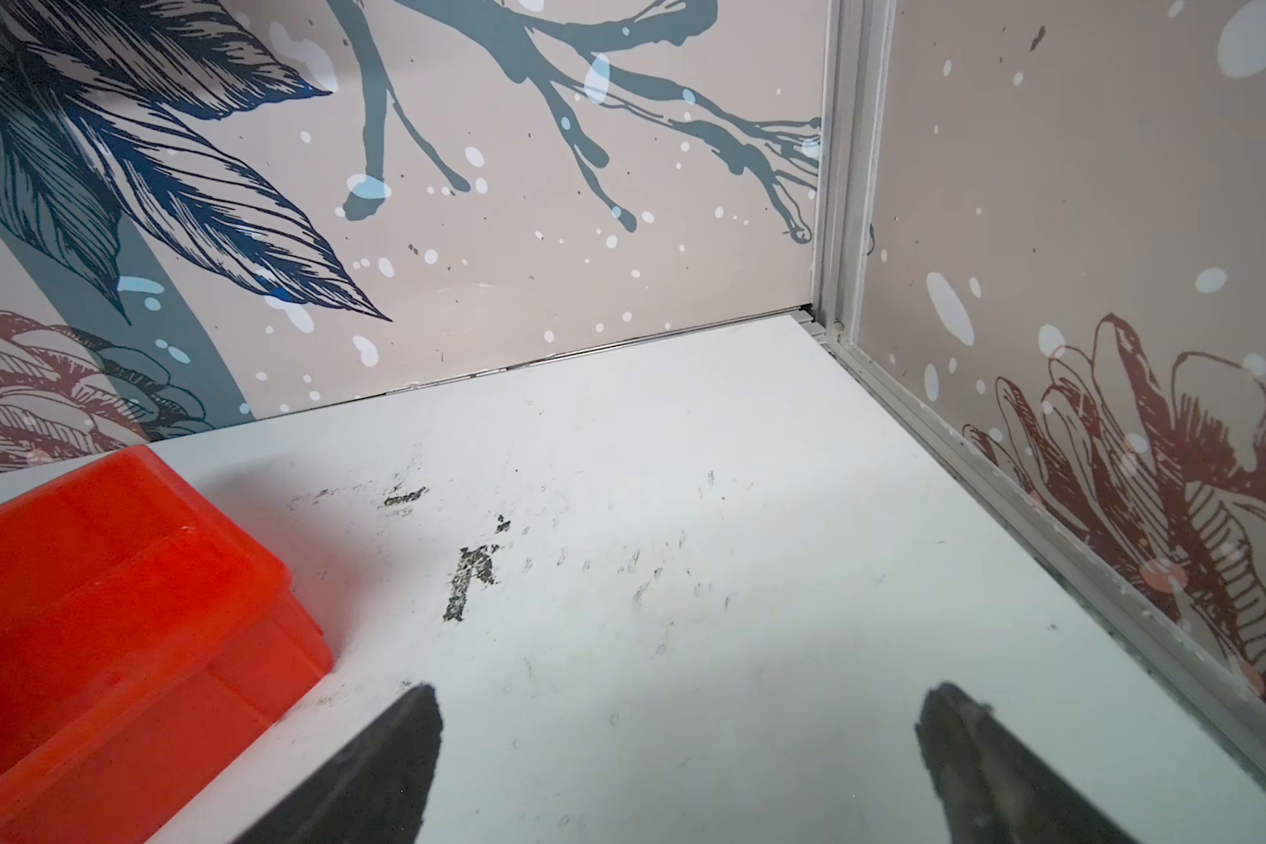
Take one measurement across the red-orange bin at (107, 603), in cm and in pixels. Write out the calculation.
True size ~ 16.9 cm
Opposite edges: (160, 460), (160, 826)
Size in pixels = 826 - 460 = 366 px
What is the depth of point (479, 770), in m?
0.193
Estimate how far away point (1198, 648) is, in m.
0.247
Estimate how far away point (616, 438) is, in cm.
35.1
